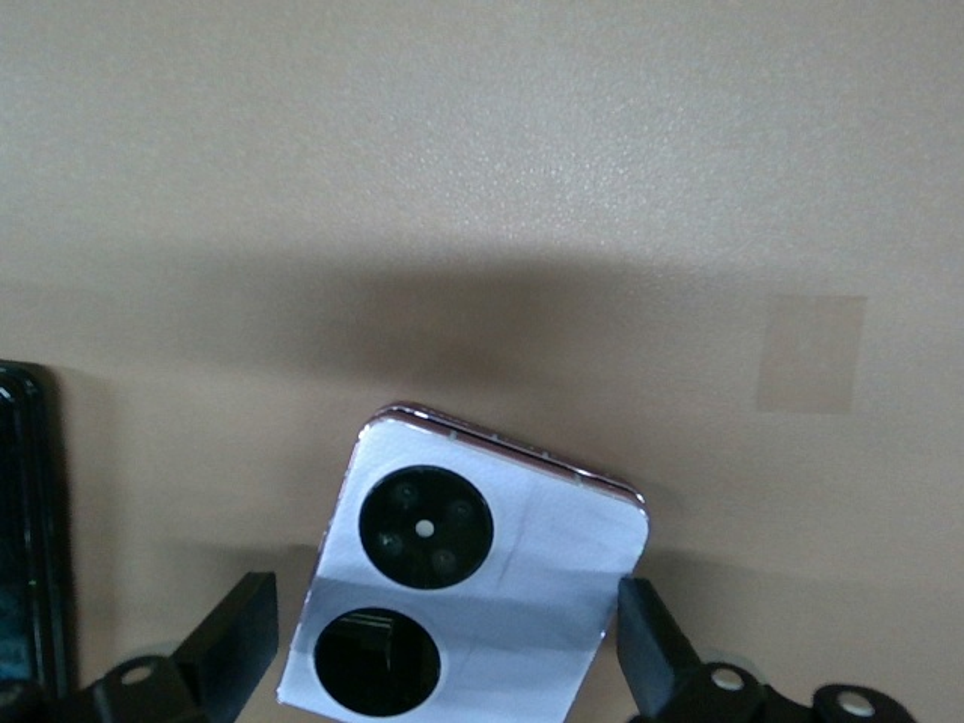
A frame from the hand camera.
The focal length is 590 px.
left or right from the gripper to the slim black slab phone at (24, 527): left
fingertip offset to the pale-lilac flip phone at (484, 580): 0.010 m right, 0.013 m up, 0.022 m back
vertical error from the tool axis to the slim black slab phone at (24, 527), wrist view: 0.022 m up
